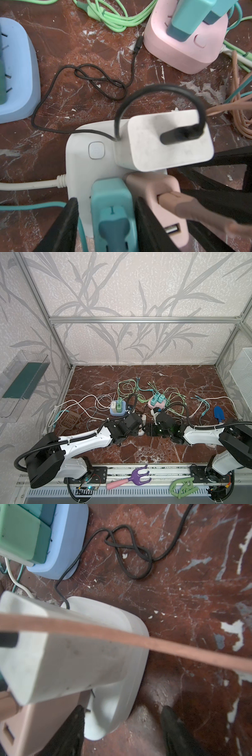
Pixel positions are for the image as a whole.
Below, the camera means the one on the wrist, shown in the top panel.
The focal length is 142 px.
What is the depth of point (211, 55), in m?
0.176
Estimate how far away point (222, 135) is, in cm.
19.3
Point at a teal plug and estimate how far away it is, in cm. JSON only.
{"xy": [111, 196], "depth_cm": 8.3}
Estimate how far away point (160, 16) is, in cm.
17.4
